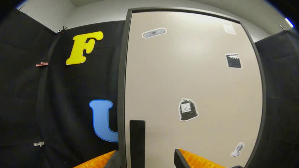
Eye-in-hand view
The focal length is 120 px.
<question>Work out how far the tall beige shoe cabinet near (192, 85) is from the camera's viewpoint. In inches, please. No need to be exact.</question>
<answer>About 11 in</answer>
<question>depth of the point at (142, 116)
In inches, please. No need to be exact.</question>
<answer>About 11 in</answer>
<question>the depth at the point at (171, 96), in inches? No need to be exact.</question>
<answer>About 11 in</answer>
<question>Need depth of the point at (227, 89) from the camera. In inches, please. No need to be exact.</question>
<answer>About 11 in</answer>
